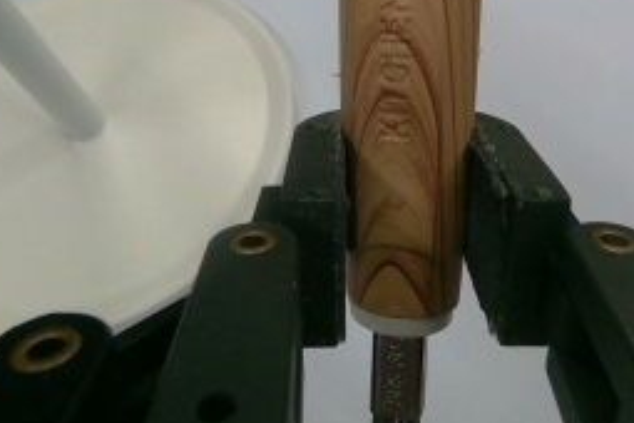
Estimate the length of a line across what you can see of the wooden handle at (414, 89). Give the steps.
True size ≈ 2.2 cm
Edges: (341, 89), (476, 89)
Size in the image = 476 - 341 = 135 px
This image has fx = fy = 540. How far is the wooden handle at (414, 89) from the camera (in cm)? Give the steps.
Distance from the camera = focal length * true size / size in the image = 540 * 2.2 / 135 = 8.8 cm
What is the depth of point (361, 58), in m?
0.09
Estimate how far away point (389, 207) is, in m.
0.09
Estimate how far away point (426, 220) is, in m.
0.09
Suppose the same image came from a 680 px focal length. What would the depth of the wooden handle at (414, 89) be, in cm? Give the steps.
Distance from the camera = focal length * true size / size in the image = 680 * 2.2 / 135 = 11.1 cm
